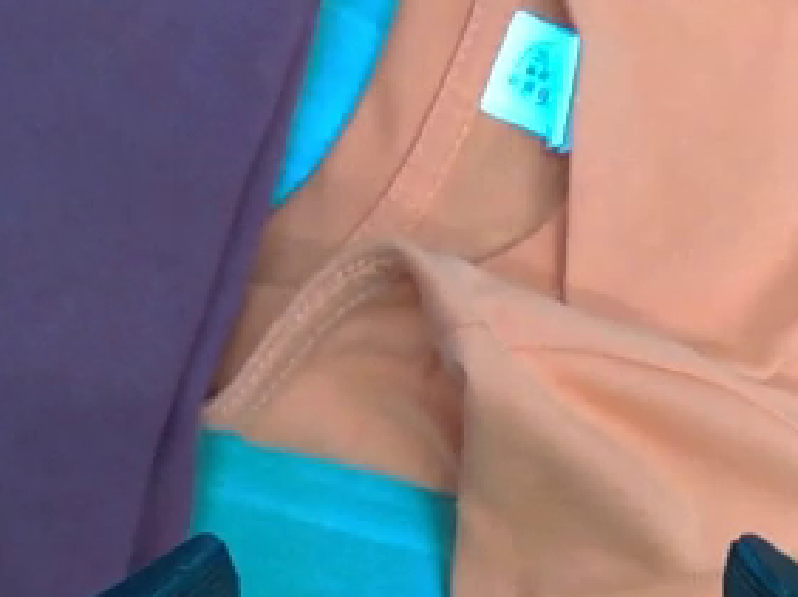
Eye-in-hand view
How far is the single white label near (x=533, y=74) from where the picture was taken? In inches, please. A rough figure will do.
11 inches
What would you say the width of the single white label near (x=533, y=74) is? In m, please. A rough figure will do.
0.02 metres
